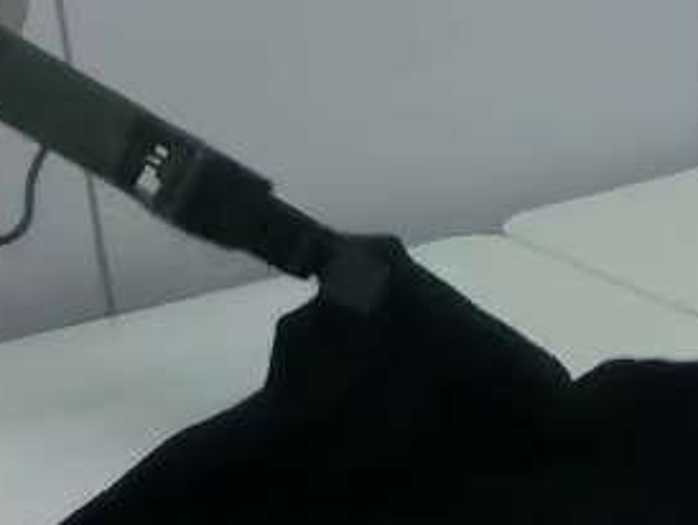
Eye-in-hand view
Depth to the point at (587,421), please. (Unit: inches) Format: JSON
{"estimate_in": 22.9}
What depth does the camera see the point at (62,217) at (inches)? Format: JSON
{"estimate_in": 33.0}
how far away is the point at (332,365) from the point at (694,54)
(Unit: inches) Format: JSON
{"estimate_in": 20.3}
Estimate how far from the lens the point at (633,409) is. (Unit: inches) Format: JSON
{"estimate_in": 23.4}
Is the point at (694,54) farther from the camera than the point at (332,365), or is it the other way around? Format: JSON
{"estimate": "point at (694,54)"}
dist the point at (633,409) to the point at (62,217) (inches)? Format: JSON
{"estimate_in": 14.5}
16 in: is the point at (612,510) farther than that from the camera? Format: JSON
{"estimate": true}
